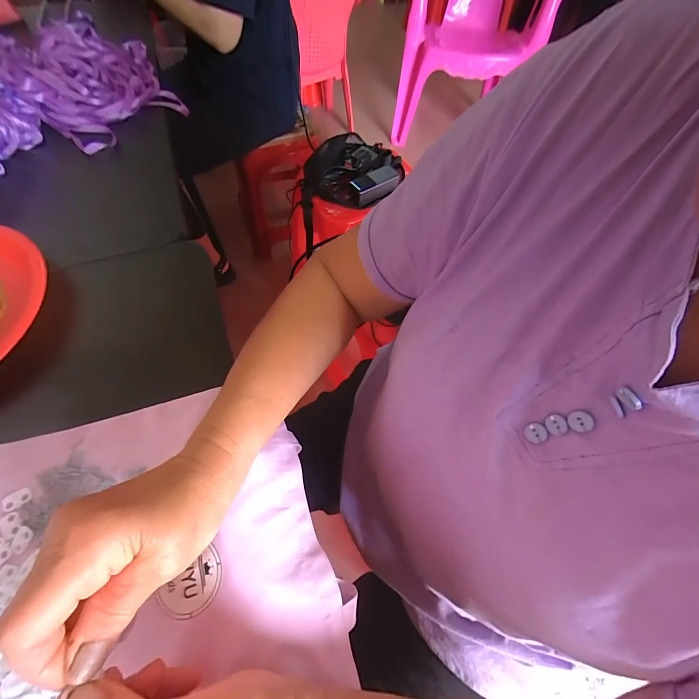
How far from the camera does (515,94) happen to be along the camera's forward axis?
0.196 m

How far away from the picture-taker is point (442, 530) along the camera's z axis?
28.0 centimetres

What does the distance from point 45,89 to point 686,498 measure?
791 millimetres

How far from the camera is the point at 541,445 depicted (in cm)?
20.3

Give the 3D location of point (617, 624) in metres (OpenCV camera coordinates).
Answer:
(0.138, 0.142, 0.170)

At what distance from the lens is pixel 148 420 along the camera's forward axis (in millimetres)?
287

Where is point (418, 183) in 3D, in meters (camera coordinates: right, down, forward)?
(0.052, -0.127, 0.252)

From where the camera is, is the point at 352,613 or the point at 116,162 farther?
the point at 116,162

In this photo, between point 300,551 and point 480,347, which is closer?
point 480,347

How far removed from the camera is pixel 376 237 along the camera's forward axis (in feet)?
0.929

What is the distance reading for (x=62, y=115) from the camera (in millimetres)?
474

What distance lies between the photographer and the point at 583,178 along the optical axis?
17.4cm

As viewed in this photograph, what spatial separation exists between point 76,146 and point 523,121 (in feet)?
1.848

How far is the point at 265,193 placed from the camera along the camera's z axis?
51.09 inches

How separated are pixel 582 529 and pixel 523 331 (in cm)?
11.4

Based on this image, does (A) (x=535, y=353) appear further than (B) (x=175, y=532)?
Yes

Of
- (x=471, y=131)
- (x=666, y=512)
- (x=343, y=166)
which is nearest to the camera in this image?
(x=666, y=512)

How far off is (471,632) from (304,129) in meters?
1.158

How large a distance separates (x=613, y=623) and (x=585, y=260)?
190 mm

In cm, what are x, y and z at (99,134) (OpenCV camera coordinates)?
(-35.4, -30.4, 46.8)

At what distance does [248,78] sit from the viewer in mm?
709

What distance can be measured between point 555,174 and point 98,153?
21.71 inches

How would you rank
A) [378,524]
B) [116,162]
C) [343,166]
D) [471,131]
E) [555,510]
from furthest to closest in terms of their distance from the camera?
[343,166], [116,162], [378,524], [471,131], [555,510]
